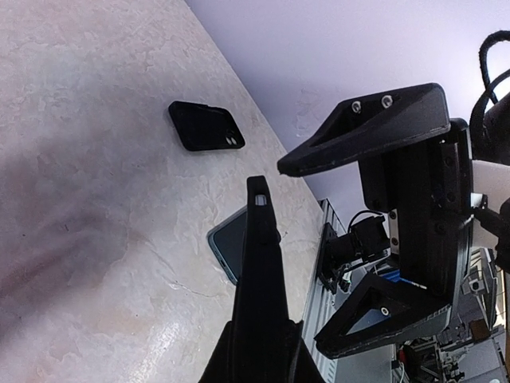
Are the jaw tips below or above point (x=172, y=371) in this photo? above
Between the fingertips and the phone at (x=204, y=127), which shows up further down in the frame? the fingertips
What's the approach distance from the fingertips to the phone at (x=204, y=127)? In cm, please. 34.0
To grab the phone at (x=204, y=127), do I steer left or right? left
